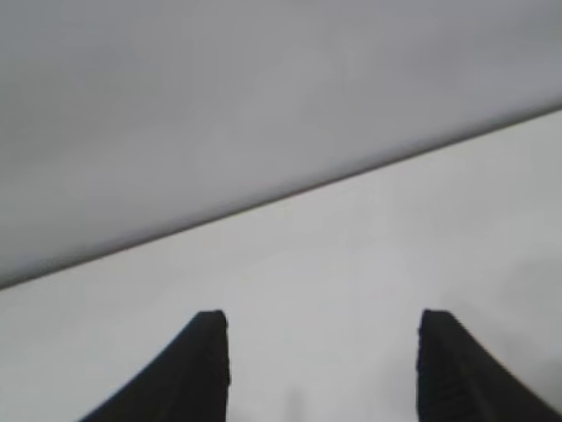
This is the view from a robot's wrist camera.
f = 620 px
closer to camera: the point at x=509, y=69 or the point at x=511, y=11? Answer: The point at x=511, y=11.
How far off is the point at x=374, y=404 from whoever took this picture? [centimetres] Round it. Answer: 34 cm.
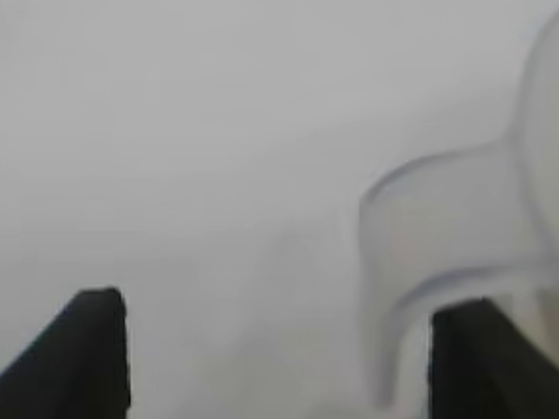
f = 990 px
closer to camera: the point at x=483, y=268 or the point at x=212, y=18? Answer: The point at x=483, y=268.
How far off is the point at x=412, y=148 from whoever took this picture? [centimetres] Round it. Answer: 21 cm.
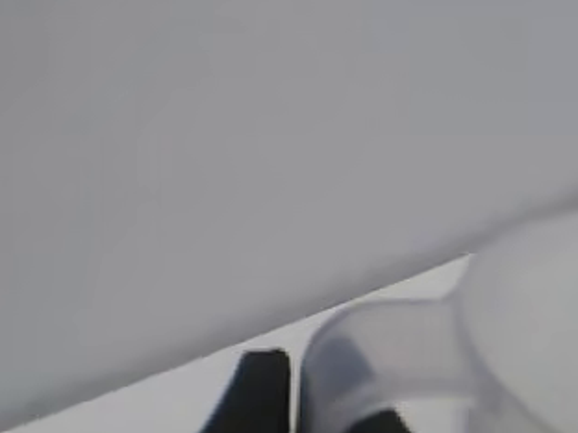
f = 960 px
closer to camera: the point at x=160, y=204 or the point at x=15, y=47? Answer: The point at x=15, y=47.
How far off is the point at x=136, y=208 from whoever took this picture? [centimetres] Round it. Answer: 41 cm.
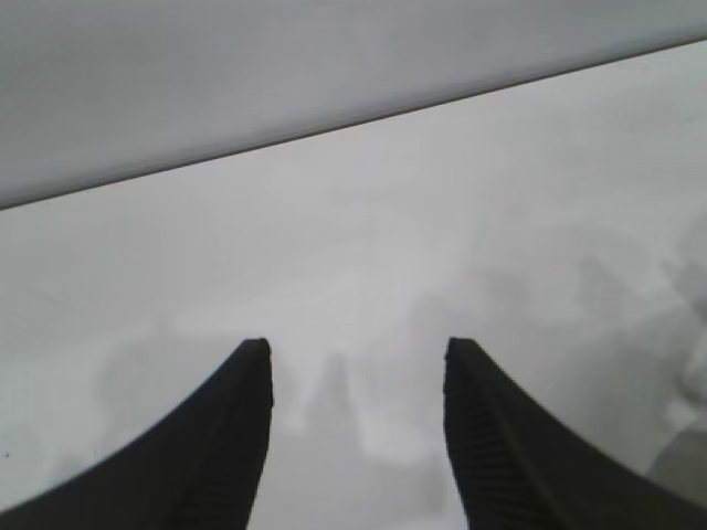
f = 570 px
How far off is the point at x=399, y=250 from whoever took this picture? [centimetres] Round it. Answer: 29 cm.
